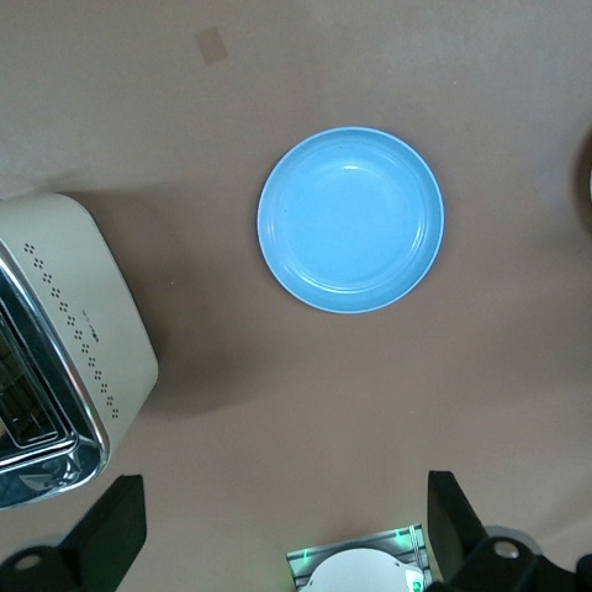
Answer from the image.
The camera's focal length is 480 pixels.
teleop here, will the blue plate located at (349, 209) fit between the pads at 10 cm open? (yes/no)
No
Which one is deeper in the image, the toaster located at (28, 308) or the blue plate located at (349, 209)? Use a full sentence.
Between the blue plate located at (349, 209) and the toaster located at (28, 308), the greater distance from the camera belongs to the blue plate.
